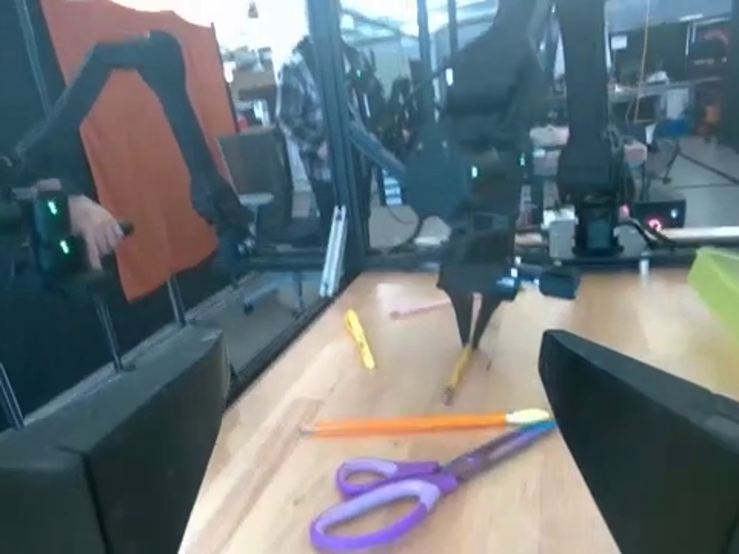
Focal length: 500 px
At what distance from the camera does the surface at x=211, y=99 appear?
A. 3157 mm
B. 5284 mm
A
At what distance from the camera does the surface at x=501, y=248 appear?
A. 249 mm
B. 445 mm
B
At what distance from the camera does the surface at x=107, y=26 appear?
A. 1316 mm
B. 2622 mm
B
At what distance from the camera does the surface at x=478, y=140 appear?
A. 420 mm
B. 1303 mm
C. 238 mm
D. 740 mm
A
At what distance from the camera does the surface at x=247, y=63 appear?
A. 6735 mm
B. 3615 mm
B
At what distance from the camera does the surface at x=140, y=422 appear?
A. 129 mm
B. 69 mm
B
